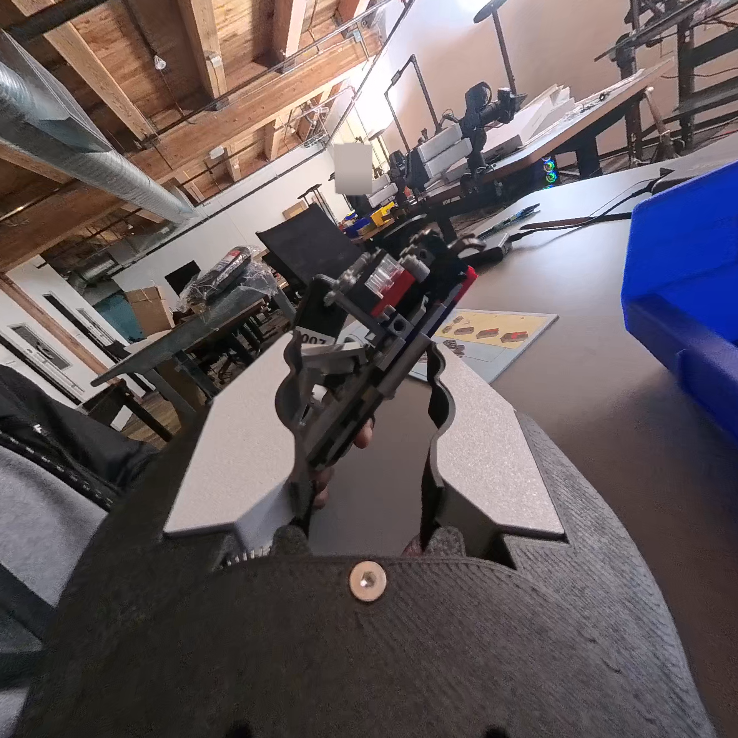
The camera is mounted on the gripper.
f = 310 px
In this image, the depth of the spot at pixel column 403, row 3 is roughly 413 cm.
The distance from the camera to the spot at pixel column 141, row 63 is 355 cm.
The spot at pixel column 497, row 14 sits 328 cm from the camera.
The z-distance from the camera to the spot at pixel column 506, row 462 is 8 cm.
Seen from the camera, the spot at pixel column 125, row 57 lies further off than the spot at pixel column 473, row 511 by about 330 cm.
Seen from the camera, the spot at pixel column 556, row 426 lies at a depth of 21 cm.
